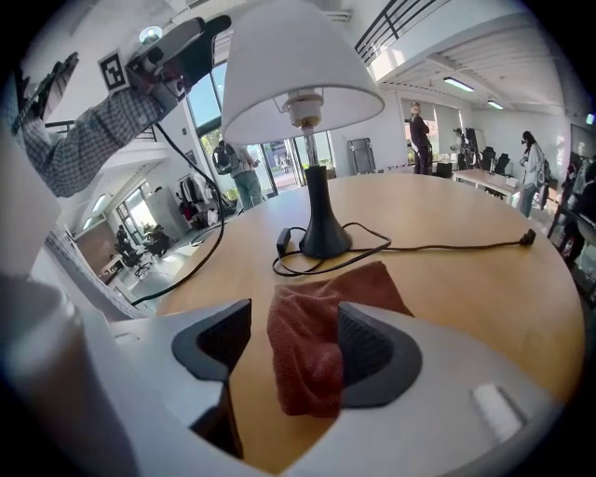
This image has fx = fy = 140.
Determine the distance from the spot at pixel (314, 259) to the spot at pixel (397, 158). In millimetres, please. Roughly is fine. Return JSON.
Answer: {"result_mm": 4383}
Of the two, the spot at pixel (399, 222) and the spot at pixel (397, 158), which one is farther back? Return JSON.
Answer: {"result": "spot at pixel (397, 158)"}
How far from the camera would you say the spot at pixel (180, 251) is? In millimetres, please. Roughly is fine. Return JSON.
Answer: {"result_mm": 2566}
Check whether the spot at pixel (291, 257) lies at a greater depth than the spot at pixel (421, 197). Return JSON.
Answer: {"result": false}
